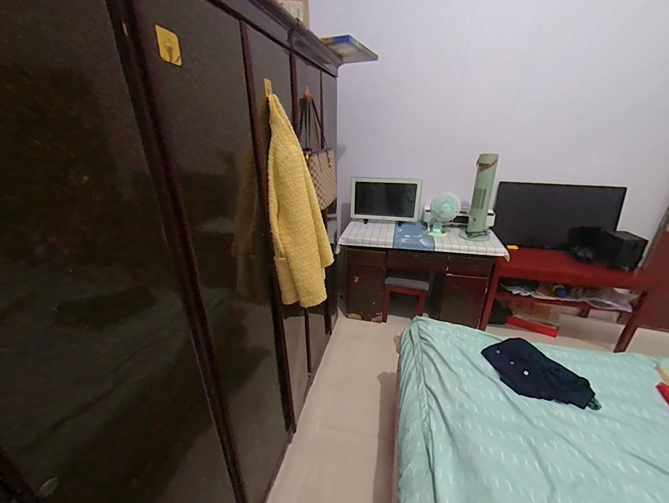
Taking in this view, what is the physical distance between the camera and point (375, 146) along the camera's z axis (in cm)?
247.1

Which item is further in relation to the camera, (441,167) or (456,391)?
(441,167)

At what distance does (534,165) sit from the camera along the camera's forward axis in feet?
7.454

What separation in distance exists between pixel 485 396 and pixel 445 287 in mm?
1118

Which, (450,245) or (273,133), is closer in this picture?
(273,133)

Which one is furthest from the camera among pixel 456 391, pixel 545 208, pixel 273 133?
pixel 545 208

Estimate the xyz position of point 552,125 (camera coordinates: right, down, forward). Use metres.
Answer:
(1.621, -0.938, 2.124)

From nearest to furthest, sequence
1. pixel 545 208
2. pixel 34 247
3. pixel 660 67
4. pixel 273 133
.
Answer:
1. pixel 34 247
2. pixel 273 133
3. pixel 660 67
4. pixel 545 208

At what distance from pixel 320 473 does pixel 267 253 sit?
109.0 cm

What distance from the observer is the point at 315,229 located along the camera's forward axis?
109.5 cm

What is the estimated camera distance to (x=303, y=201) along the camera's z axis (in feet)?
3.438

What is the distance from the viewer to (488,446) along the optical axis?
0.948 meters

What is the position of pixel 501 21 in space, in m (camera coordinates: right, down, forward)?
(1.129, -1.548, 1.931)

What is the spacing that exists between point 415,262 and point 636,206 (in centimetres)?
156.6

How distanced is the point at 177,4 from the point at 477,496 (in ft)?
4.858

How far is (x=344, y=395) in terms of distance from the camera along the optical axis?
1.794 m

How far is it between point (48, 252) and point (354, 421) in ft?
5.371

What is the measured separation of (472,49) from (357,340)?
2302 millimetres

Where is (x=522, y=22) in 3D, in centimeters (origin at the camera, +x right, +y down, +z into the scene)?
(125.1, -151.9, 189.8)

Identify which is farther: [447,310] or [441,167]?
[441,167]

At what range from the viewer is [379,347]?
2127mm

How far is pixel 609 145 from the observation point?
78.80 inches

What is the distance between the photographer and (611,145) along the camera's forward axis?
199.6cm
